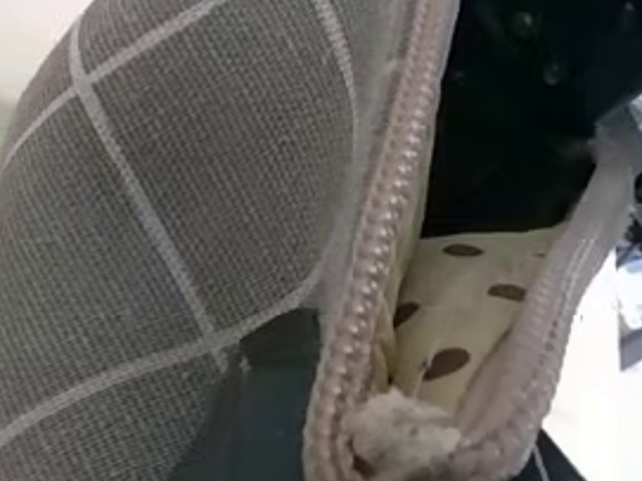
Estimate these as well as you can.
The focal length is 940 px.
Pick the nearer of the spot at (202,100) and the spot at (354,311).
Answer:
The spot at (354,311).
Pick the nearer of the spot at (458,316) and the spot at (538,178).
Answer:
The spot at (458,316).
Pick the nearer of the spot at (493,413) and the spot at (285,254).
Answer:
The spot at (493,413).
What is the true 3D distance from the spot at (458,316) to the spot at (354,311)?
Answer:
1.5 centimeters.
